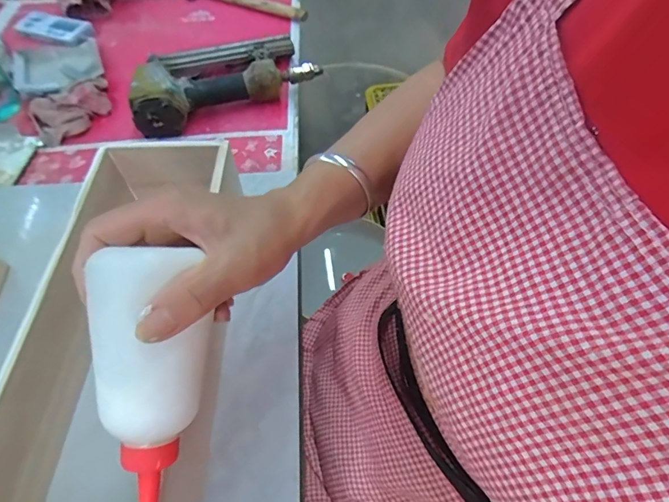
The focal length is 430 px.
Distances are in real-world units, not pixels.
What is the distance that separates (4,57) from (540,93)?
2.478ft

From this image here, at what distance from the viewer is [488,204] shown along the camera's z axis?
19.4 centimetres

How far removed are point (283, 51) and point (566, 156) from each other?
22.06 inches

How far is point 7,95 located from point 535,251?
726mm

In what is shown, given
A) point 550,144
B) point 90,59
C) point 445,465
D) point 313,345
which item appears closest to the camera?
point 550,144

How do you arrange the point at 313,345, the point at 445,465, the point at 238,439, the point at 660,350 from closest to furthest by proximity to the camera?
1. the point at 660,350
2. the point at 445,465
3. the point at 238,439
4. the point at 313,345

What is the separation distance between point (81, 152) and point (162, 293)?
0.451m

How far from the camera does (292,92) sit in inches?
23.58

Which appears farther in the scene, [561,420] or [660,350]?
[561,420]

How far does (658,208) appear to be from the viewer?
0.456 ft

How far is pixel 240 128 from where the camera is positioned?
0.564 metres

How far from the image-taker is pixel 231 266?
8.70 inches

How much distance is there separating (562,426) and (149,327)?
17.7cm

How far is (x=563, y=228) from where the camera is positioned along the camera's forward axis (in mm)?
170

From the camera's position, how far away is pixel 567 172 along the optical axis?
0.169 m

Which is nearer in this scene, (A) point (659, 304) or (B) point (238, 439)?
(A) point (659, 304)

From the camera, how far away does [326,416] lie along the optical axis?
1.291 feet

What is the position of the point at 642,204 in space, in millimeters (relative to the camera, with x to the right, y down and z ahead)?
(104, -16, 145)

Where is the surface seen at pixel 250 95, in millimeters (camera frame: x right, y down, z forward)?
(-113, -207, 574)

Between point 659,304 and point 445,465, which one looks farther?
point 445,465

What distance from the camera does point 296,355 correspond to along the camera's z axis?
15.00 inches

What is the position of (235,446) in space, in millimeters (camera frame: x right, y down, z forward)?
(-78, 154, 337)

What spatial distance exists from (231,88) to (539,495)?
56.4 centimetres
